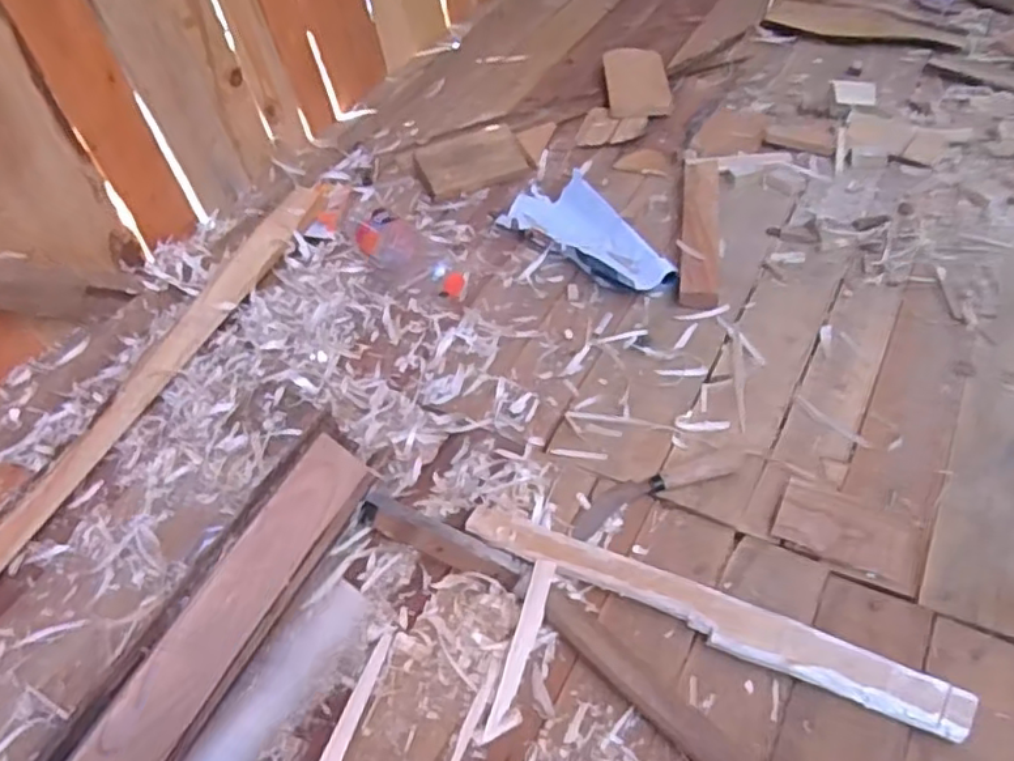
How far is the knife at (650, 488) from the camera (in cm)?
80.5
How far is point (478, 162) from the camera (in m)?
1.171
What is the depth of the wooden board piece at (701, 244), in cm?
105.9
